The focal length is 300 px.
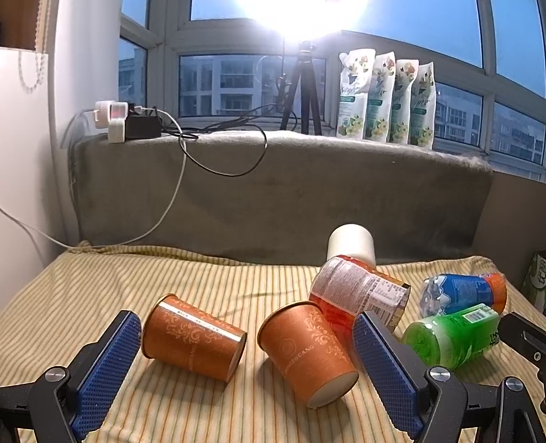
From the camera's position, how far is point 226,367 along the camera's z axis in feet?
0.75

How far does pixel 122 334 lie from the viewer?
89 millimetres

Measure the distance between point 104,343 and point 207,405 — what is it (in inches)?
7.26

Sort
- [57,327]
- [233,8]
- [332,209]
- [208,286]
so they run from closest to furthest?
1. [57,327]
2. [208,286]
3. [332,209]
4. [233,8]

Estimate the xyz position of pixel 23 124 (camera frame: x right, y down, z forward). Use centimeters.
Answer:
(-42.0, -17.4, 34.9)

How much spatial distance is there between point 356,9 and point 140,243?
51.57 inches

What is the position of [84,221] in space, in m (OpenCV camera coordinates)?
(-0.360, -0.004, 0.485)

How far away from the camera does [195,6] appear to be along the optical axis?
989 millimetres

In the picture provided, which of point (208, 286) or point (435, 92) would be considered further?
point (435, 92)

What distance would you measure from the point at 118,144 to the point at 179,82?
82.3cm

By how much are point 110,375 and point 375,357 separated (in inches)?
3.52

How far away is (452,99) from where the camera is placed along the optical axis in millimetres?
1199

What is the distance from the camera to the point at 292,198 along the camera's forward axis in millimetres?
491

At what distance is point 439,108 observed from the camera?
1.22 meters

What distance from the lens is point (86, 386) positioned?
0.195 ft

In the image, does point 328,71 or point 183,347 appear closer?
point 183,347

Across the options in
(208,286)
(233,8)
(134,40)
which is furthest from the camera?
(233,8)

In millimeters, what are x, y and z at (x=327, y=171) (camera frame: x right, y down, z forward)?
(91, -83, 481)

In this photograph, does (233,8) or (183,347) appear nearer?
(183,347)

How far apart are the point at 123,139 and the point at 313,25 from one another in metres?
0.42

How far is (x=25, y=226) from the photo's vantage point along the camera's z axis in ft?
1.24

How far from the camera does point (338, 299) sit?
29.3 cm

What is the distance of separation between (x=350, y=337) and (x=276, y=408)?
111mm
